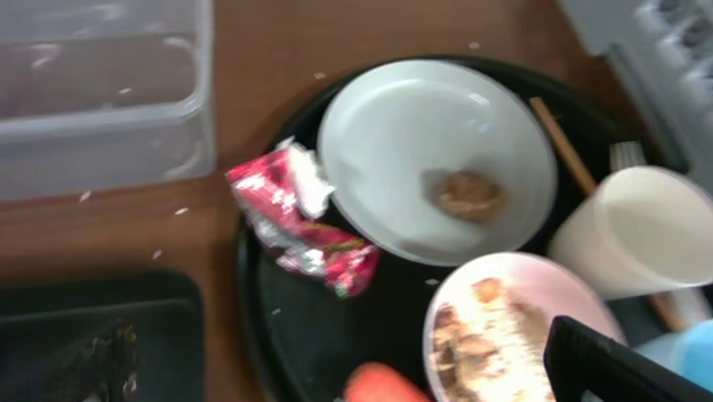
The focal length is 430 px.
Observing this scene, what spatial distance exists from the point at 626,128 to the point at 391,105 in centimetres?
20.7

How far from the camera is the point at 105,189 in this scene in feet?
1.025

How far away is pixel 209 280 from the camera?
0.960ft

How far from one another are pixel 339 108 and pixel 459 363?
0.210 m

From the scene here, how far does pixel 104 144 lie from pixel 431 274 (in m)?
0.235

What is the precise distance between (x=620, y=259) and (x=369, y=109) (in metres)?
0.215

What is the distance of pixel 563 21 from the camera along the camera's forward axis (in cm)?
46.4

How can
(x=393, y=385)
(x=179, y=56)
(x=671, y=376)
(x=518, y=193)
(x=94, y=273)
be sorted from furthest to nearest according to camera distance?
(x=179, y=56)
(x=518, y=193)
(x=94, y=273)
(x=393, y=385)
(x=671, y=376)

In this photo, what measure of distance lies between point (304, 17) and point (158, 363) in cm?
33.3

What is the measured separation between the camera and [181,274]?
0.956 feet

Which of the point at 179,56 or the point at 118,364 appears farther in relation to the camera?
the point at 179,56

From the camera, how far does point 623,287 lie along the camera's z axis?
263mm

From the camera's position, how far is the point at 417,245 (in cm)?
31.7

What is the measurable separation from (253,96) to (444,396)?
0.906ft

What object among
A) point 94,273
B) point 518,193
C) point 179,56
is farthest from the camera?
point 179,56

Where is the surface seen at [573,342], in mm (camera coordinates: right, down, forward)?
(44, 28, 87)

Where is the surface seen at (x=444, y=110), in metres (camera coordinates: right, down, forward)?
(0.077, -0.080, 0.376)

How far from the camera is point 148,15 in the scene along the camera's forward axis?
0.369 m

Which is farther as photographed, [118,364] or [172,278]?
[172,278]

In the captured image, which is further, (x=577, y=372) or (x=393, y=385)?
(x=393, y=385)

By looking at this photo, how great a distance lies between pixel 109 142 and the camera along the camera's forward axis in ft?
0.831

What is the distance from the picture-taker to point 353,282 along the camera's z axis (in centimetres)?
28.4

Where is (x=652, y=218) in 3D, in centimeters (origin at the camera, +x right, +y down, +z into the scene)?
(19.5, 1.1, 28.4)
